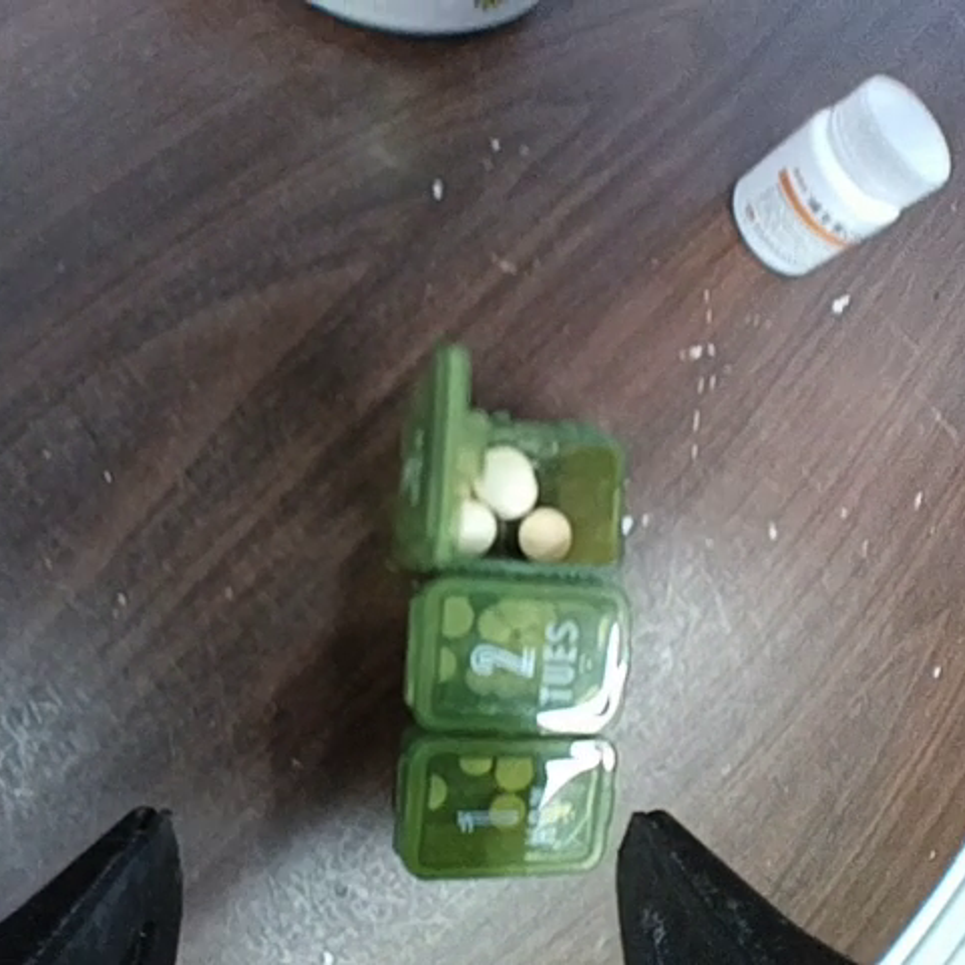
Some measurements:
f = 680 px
Question: What is the remaining forward travel for the fingers to reach the small white bottle seen at <869, 155> in inches?
Answer: 2.9 inches

Question: Could you tell me how far to the left or right the small white bottle seen at <869, 155> is from the fingers in inches?
Answer: right 4.2 inches

Question: Do the fingers need to come up or go down in the wrist cam's view to aim at the small white bottle seen at <869, 155>?
Answer: up

